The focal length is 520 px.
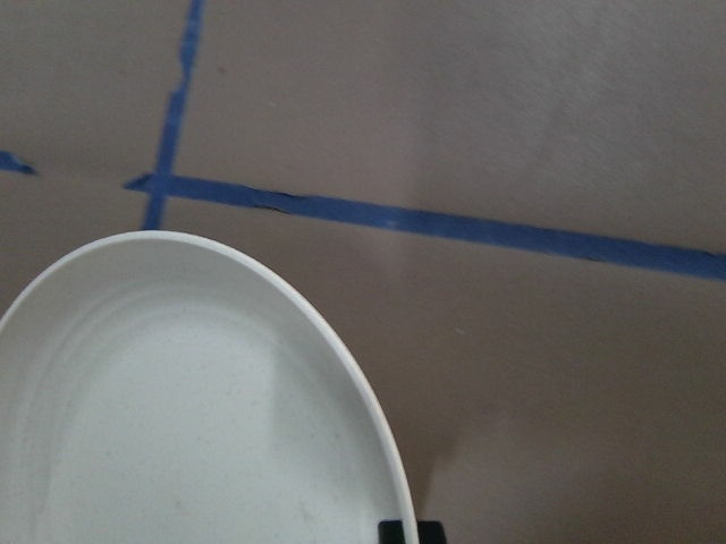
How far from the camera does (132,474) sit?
0.208 meters

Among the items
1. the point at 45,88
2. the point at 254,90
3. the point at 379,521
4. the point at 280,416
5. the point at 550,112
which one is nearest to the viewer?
the point at 379,521

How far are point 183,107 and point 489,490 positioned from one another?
216 millimetres

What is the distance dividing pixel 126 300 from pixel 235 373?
5.3 centimetres

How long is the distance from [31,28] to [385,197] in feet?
0.722

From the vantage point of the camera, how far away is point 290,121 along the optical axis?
23.7 centimetres

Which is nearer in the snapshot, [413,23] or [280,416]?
[280,416]

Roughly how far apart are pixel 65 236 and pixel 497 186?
0.682 ft

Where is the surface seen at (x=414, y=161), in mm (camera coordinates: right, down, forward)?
(21, -46, 221)

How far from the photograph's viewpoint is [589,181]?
20.4cm

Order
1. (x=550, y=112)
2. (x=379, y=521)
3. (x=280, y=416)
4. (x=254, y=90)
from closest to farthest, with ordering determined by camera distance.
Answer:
(x=379, y=521), (x=280, y=416), (x=550, y=112), (x=254, y=90)

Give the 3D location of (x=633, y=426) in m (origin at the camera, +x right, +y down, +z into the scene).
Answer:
(0.098, 0.057, 0.190)

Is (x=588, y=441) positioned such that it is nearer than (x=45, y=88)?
Yes

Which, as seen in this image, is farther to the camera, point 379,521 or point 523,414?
point 523,414

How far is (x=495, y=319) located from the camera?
206 millimetres

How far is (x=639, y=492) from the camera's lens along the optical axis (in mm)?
187

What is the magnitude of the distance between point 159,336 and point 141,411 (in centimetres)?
3.2

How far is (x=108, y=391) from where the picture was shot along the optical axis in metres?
0.214

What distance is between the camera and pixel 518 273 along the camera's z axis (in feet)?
0.676

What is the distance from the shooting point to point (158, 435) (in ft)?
0.671

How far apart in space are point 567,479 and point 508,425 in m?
0.028

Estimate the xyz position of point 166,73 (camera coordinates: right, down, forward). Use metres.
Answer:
(-0.097, -0.097, 0.256)

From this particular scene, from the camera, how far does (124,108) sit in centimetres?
26.0
